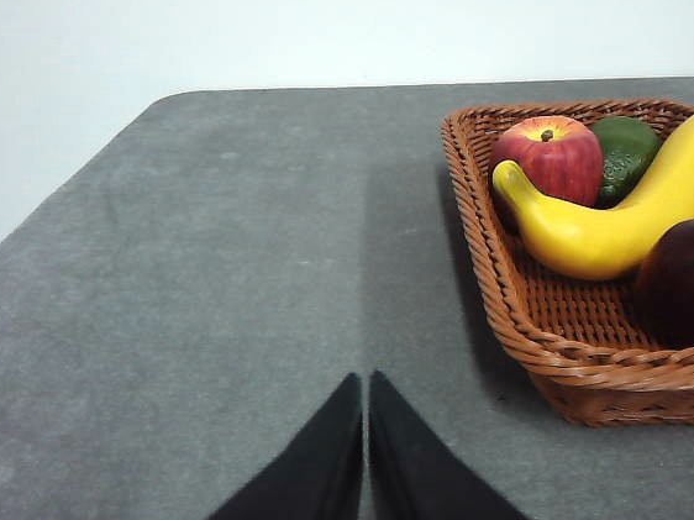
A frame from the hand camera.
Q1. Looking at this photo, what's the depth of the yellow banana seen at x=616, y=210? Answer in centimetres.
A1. The yellow banana seen at x=616, y=210 sits about 30.9 centimetres away.

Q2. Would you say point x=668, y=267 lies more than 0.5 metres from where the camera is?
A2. no

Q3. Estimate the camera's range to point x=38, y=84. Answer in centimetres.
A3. It's 70.9 centimetres away.

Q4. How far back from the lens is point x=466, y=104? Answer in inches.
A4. Approximately 24.8 inches.

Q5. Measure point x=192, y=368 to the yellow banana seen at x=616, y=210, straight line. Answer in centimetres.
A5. Around 24.7 centimetres, point to point.

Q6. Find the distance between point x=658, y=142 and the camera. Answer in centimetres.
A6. Somewhere near 36.8 centimetres.

